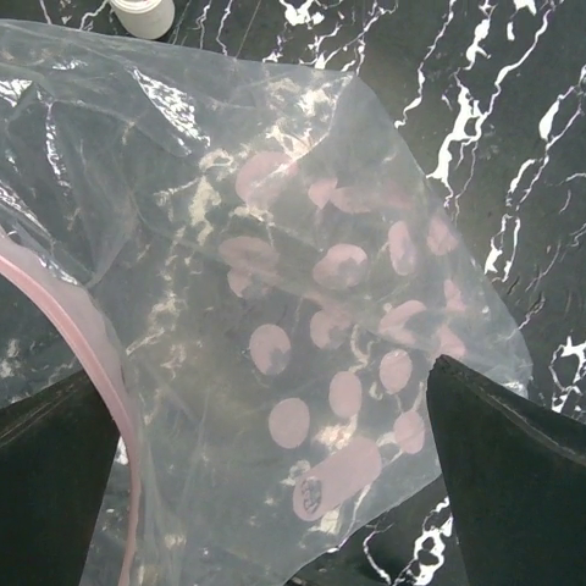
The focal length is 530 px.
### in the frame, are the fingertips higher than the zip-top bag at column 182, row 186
no

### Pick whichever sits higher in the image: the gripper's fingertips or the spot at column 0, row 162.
the spot at column 0, row 162

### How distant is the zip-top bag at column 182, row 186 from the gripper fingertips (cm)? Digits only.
21.5

